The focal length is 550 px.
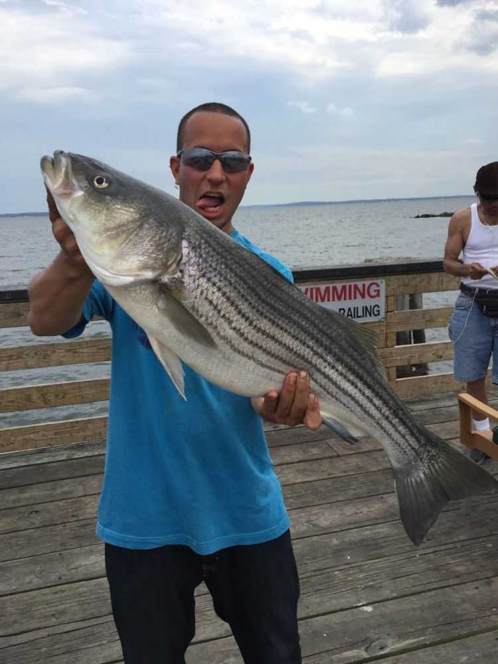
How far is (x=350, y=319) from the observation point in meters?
2.36

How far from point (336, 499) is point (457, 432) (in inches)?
80.1

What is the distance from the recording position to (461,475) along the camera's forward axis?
230 cm

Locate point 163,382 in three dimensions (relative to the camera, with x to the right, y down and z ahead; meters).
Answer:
(-0.33, 0.19, 2.11)

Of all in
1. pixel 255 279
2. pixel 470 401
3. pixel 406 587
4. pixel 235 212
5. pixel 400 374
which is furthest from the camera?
pixel 400 374

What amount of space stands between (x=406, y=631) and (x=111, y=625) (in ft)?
5.57

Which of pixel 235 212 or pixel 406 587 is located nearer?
pixel 235 212

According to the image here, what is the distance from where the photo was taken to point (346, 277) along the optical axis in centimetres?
628

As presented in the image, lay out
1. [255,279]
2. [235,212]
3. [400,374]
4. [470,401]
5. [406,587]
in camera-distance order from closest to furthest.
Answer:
1. [255,279]
2. [235,212]
3. [406,587]
4. [470,401]
5. [400,374]

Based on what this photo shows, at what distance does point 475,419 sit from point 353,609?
291 cm

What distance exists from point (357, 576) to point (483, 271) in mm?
3166

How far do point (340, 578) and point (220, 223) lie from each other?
2496mm

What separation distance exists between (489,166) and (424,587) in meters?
3.77

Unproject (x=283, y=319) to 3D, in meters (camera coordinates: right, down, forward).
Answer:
(0.13, -0.05, 2.10)

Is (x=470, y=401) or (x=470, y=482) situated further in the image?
(x=470, y=401)

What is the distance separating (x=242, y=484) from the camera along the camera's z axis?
215 centimetres

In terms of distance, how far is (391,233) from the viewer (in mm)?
77938

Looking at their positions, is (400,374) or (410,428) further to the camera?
(400,374)

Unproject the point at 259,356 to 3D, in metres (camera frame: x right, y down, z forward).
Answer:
(0.04, 0.09, 2.04)

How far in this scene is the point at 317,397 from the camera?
221 cm

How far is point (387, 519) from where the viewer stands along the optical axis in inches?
167

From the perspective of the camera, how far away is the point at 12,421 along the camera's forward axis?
37.6ft

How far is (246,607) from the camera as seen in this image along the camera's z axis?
213 cm
